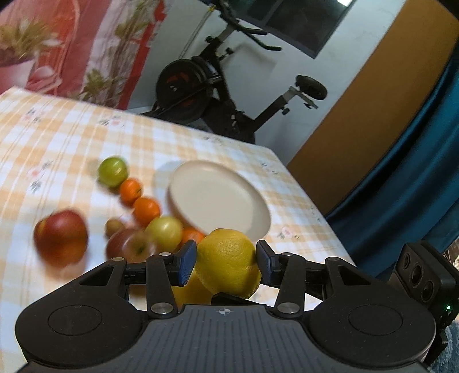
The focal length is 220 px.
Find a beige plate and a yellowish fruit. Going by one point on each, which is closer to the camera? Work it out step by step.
Beige plate: at (208, 193), depth ≈ 38.3 cm
Yellowish fruit: at (225, 266), depth ≈ 14.4 cm
Comparison: 14.4 < 38.3
Answer: yellowish fruit
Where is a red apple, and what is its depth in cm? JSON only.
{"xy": [61, 235], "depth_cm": 15.4}
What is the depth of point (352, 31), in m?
0.93
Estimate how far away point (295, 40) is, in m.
1.21
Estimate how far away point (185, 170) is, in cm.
37.4
